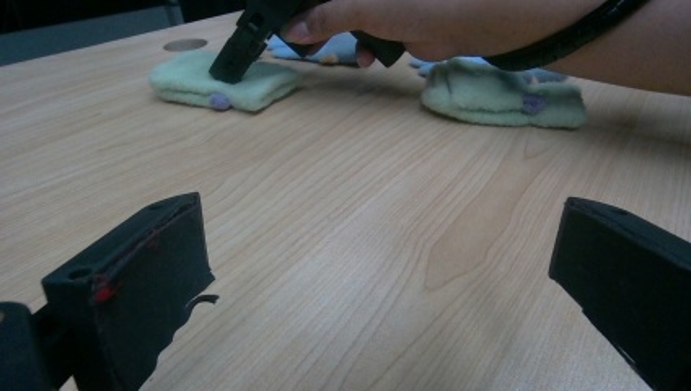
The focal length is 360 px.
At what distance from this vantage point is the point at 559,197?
19.7cm

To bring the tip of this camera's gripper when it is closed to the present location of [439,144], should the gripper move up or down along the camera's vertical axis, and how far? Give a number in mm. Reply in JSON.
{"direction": "up", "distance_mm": 43}

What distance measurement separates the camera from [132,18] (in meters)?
1.422

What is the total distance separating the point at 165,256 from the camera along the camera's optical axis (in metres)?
0.073

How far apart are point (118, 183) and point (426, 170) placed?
0.606 ft

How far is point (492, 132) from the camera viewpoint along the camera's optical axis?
0.253 meters

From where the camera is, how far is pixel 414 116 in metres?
0.272

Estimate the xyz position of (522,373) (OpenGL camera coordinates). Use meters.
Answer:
(0.062, -0.062, -0.123)

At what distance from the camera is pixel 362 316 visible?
0.461 feet

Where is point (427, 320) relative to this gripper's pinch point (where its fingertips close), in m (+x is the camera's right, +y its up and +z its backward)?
(0.023, -0.042, -0.026)

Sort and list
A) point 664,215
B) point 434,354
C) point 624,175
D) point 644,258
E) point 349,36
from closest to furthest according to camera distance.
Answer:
point 644,258
point 434,354
point 664,215
point 624,175
point 349,36

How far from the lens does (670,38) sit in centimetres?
19.9

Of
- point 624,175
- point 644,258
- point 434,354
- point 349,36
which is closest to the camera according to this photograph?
point 644,258

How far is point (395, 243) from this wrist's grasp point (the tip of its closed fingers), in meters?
0.061

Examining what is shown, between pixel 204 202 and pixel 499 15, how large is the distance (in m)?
0.209

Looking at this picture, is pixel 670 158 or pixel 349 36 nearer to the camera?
pixel 670 158

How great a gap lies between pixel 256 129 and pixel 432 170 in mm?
129

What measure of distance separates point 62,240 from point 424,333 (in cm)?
17.6

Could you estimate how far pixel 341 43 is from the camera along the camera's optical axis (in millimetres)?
366

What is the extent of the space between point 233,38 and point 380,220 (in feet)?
0.594

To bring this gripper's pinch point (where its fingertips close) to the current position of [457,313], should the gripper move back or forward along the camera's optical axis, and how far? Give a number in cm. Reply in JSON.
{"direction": "forward", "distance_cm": 2.8}

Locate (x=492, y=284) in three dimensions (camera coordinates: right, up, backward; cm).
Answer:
(6.4, -3.8, -15.2)

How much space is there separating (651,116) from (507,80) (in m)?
0.120

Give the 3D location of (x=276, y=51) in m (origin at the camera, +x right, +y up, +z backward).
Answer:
(-0.075, 0.156, -0.379)

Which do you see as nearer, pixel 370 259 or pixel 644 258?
pixel 644 258

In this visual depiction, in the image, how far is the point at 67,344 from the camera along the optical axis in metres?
0.057

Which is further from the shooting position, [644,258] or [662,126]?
[662,126]
